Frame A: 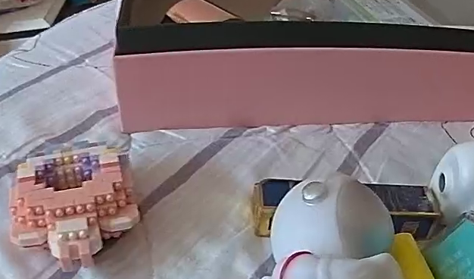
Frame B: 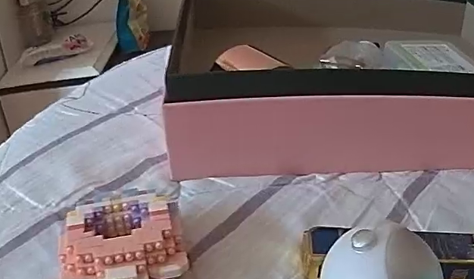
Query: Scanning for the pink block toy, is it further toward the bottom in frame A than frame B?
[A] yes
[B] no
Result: [B]
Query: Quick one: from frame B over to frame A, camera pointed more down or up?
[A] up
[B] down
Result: [B]
